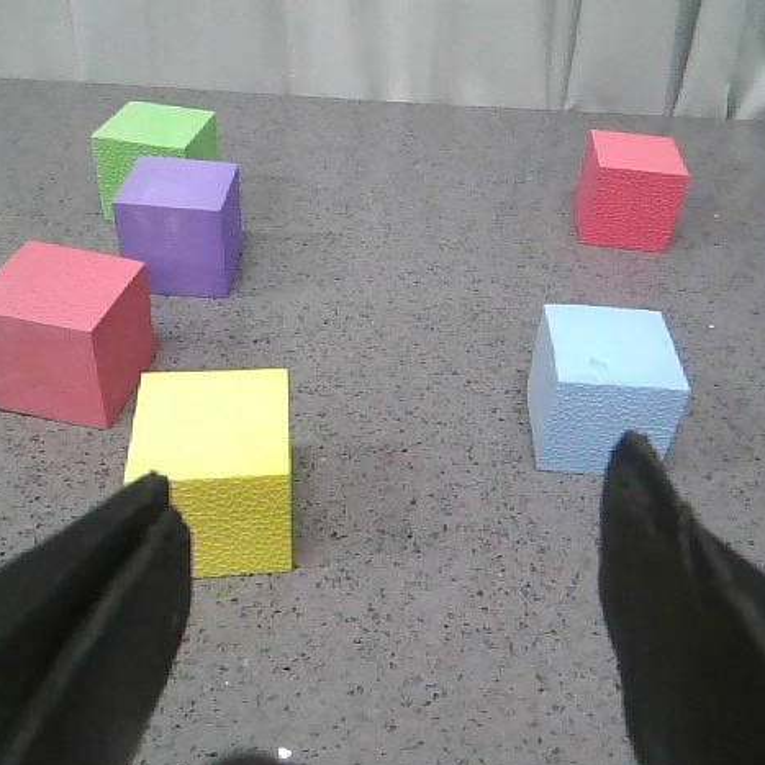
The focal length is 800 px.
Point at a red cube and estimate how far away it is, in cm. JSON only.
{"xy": [61, 334], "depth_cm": 35.9}
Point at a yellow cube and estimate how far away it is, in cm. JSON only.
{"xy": [210, 430], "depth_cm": 31.5}
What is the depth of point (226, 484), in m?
0.300
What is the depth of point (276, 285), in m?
0.502
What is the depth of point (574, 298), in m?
0.519
